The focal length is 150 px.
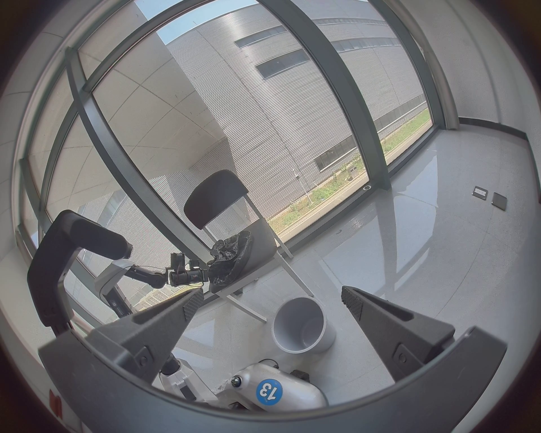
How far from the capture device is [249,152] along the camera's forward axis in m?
0.876

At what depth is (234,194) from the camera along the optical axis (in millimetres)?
814

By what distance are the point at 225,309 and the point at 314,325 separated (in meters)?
0.728

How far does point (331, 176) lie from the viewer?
1.045 m

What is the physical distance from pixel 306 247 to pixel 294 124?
879 mm

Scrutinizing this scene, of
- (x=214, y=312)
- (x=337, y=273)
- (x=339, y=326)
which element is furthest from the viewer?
(x=214, y=312)

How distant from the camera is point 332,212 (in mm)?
1112

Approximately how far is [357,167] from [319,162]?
0.361 metres

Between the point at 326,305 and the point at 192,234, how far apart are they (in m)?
0.977

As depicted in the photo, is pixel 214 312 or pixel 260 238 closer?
pixel 260 238

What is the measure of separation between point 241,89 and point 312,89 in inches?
18.95

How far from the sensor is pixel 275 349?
59.7cm

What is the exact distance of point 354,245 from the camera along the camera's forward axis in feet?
2.761

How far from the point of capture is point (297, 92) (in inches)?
30.36

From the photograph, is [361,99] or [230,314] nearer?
[361,99]

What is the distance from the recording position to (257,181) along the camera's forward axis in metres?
0.956

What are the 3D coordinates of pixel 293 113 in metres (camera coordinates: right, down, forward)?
(0.152, -0.669, 0.825)

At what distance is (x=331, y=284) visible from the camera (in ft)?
2.435

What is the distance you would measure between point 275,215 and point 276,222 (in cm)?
6.1

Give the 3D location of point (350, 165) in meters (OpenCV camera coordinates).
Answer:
(0.646, -0.403, 1.042)

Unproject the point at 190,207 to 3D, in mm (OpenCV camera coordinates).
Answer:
(-470, -54, 789)

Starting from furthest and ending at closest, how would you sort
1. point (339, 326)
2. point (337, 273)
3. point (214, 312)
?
1. point (214, 312)
2. point (337, 273)
3. point (339, 326)
